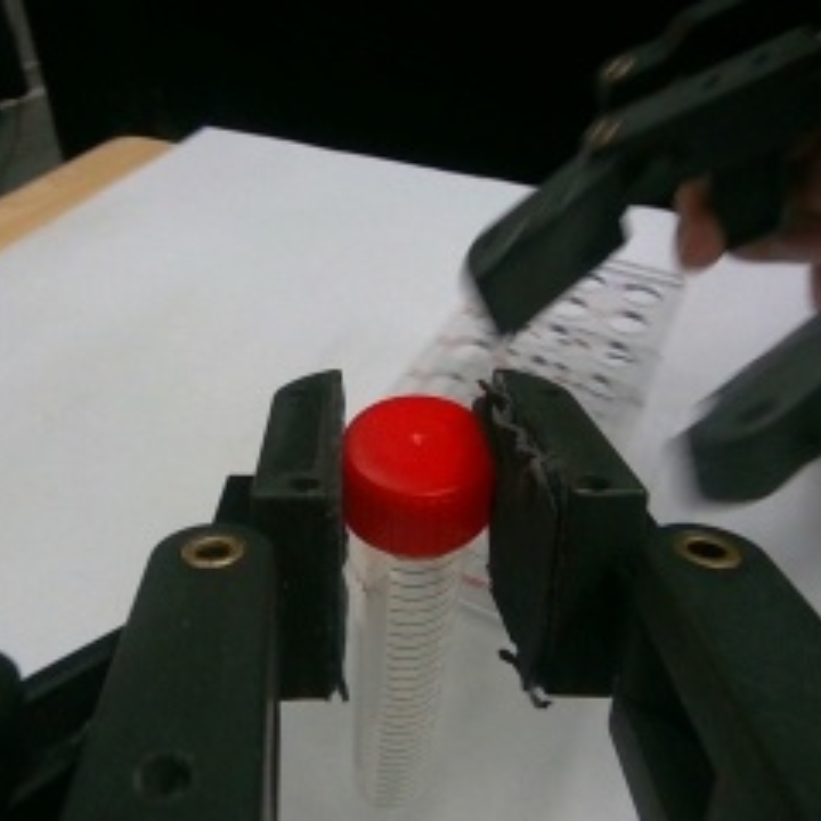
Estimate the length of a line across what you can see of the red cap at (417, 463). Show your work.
Physical size ≈ 1.9 cm
Edge pixels: (417, 398), (417, 555)
Apparent size = 555 - 398 = 157 px
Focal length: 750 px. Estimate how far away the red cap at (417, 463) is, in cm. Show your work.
Depth = focal length · physical size / apparent size = 750 · 1.9 / 157 = 9.1 cm
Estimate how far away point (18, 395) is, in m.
0.379
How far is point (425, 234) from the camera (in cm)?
50.3
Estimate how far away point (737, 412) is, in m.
0.117
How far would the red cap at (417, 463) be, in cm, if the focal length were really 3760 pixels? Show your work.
Depth = focal length · physical size / apparent size = 3760 · 1.9 / 157 = 45.5 cm
